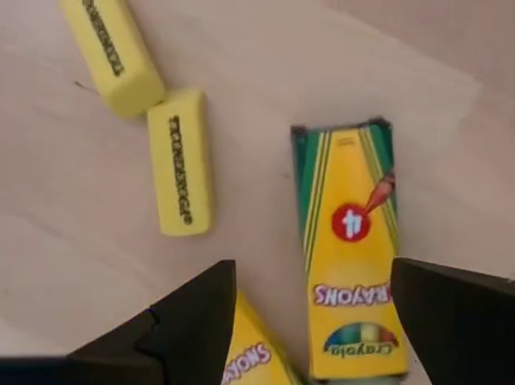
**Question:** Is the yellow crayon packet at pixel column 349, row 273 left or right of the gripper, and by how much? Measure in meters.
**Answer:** 0.014 meters to the right.

